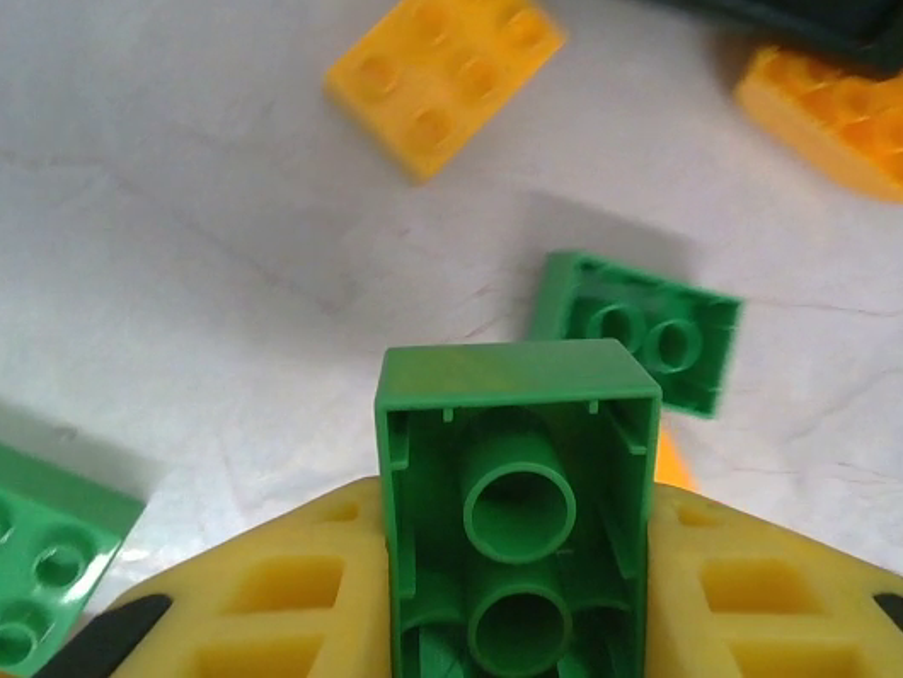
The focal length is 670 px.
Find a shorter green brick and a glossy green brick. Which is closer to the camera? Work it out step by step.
Shorter green brick: pixel (53, 528), depth ≈ 13.0 cm
Glossy green brick: pixel (678, 327), depth ≈ 16.7 cm
Compare the depths: 13.0 < 16.7
Closer to the camera: shorter green brick
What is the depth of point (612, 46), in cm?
18.2
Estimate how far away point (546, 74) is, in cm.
17.7
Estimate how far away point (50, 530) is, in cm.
12.9
